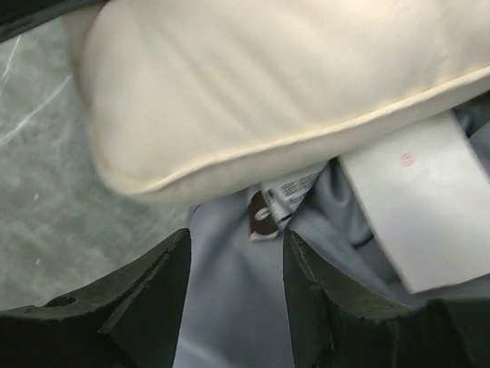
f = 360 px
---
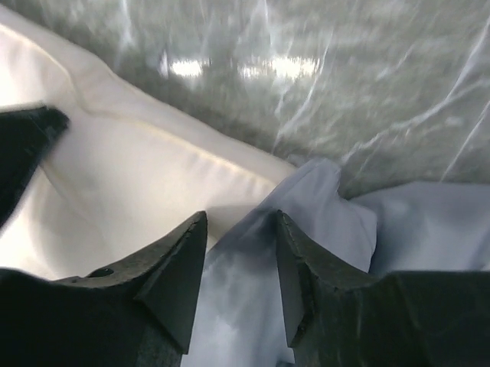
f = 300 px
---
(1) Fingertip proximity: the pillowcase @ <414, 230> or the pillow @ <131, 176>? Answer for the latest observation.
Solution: The pillow — that one's closer.
